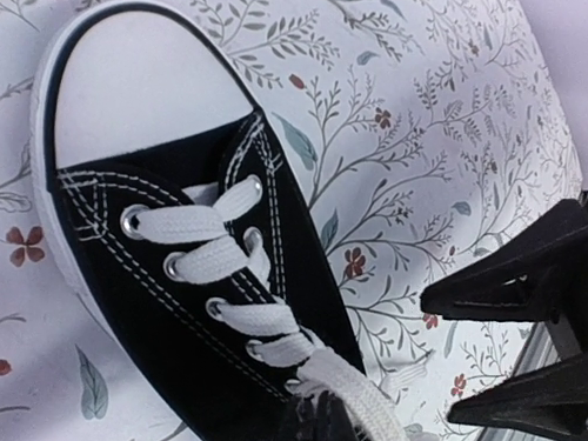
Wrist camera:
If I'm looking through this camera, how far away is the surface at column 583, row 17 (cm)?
42.6 cm.
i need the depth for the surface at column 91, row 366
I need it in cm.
12.0 cm.
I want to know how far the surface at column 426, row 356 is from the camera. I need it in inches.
8.8 in.
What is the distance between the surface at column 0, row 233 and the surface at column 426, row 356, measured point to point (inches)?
8.9 in.
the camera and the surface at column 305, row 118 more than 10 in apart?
No.
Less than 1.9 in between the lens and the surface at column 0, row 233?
No.
